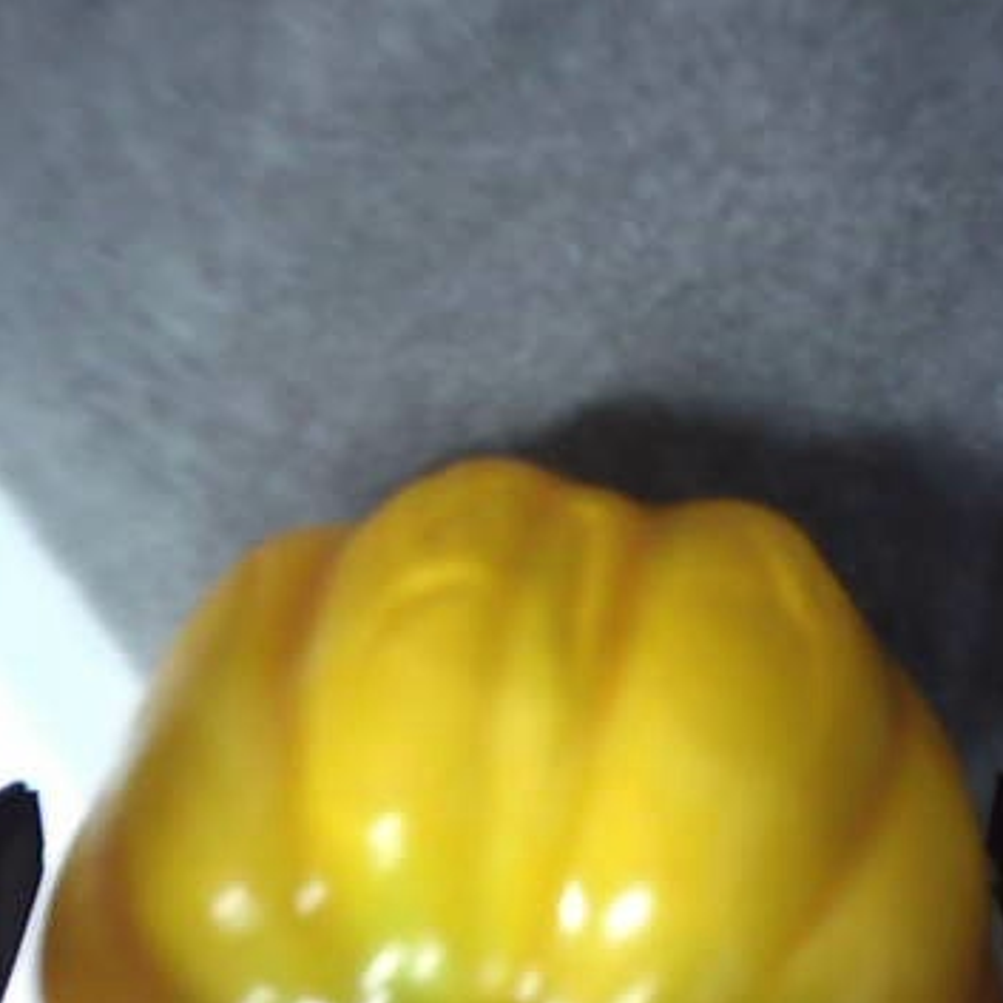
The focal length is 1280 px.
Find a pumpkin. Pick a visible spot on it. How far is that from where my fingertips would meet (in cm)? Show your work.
Where the fingertips would meet: pixel (524, 820), depth ≈ 12.3 cm
Pumpkin: pixel (535, 831), depth ≈ 8.6 cm
Ahead = object depth − fingertip depth = 8.6 − 12.3 = -3.7 cm
Right of the fingertips ≈ 0.0 cm
Down from the fingertips ≈ -0.8 cm
Distance = √(ahead² + right² + down²) = √((-3.7)² + 0.0² + (-0.8)²) = 3.8 cm
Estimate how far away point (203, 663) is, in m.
0.103
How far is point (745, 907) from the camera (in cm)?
8.3
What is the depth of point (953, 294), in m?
0.118
